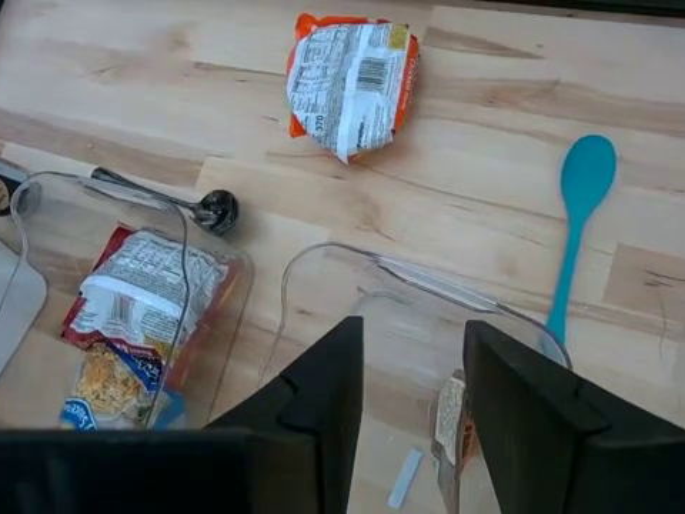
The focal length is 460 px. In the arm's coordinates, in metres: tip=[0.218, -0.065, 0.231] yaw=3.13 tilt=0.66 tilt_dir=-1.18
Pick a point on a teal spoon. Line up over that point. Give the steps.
Teal spoon: at (580, 214)
Spot straight below the gripper: (485, 363)
Error right in the picture ≈ 0.074 m
Error up in the picture ≈ 0.106 m
Picture right, in the arm's axes = (cos(yaw), sin(yaw)) = (cos(3.13), sin(3.13)) = (-1.000, 0.012)
Picture up, in the arm's axes = (-sin(yaw), cos(yaw)) = (-0.012, -1.000)
Move = error right × picture right + error up × picture up = 0.074 × (-1.000, 0.012) + 0.106 × (-0.012, -1.000) = (-0.075, -0.105) m
Target = tip + move = (0.218, -0.065) + (-0.075, -0.105) = (0.143, -0.170) m
Distance to move = √((-0.075)² + (-0.105)²) = 0.129 m
Lined up already (within 0.02 m)? 0.129 ≥ 0.02, so no
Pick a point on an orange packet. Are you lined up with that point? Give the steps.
Orange packet: at (348, 82)
Spot straight below the gripper: (485, 363)
Error right in the picture ≈ -0.093 m
Error up in the picture ≈ 0.219 m
Picture right, in the arm's axes = (cos(yaw), sin(yaw)) = (cos(3.13), sin(3.13)) = (-1.000, 0.012)
Picture up, in the arm's axes = (-sin(yaw), cos(yaw)) = (-0.012, -1.000)
Move = error right × picture right + error up × picture up = -0.093 × (-1.000, 0.012) + 0.219 × (-0.012, -1.000) = (0.090, -0.220) m
Target = tip + move = (0.218, -0.065) + (0.090, -0.220) = (0.308, -0.285) m
Distance to move = √(0.090² + (-0.220)²) = 0.238 m
Lined up (within 0.02 m)? 0.238 ≥ 0.02, so no
